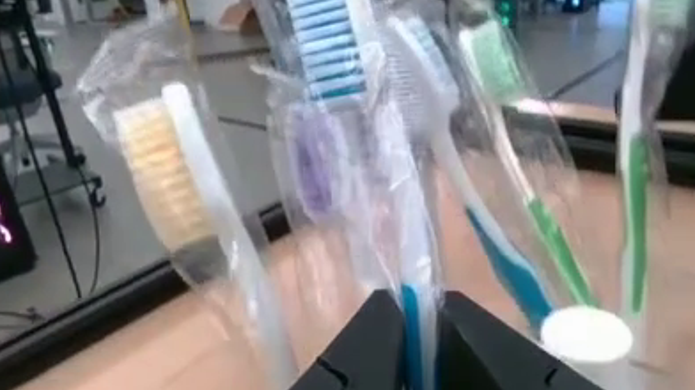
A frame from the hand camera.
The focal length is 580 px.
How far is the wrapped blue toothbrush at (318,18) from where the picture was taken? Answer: 4.1 inches
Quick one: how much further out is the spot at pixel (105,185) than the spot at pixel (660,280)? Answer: 103.9 inches
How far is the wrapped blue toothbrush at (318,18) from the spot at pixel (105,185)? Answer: 122.4 inches
